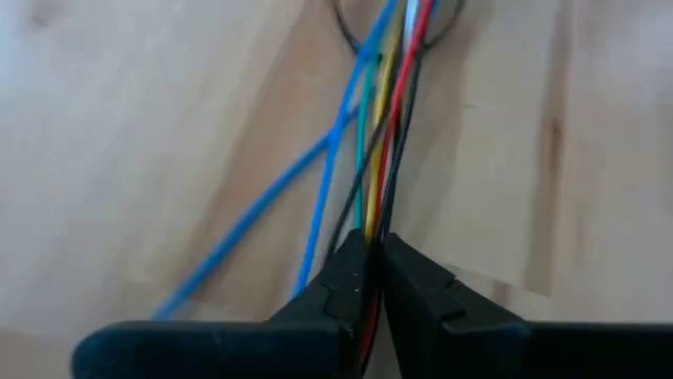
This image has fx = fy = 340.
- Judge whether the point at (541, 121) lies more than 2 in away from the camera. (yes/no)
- Yes.
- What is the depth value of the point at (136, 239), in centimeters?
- About 8.1 cm.
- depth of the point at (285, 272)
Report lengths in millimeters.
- About 85 mm.
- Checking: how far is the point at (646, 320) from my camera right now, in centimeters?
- About 9.8 cm.
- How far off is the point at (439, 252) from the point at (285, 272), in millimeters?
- About 42 mm.
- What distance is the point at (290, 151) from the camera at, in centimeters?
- About 9.2 cm.
